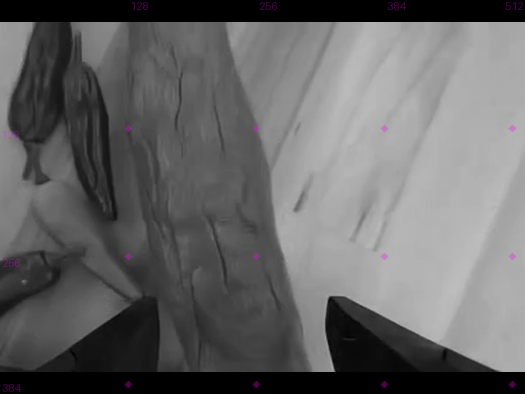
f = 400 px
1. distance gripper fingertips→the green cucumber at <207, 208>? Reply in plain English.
Measured at the fingertips, my distance to the green cucumber at <207, 208> is 3.4 cm.
